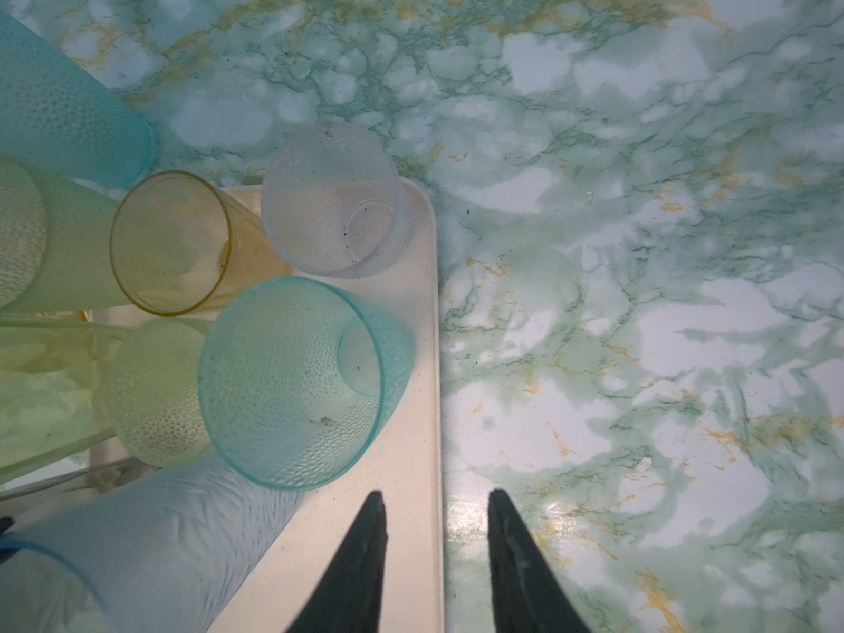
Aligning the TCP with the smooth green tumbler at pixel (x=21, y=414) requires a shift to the left.
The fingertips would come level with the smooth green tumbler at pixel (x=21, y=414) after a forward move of 64 millimeters.
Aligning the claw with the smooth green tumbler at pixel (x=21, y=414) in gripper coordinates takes 186 millimeters to the left and 26 millimeters down.
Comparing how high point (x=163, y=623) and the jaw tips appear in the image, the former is lower.
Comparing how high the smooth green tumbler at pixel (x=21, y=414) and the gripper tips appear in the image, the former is higher.
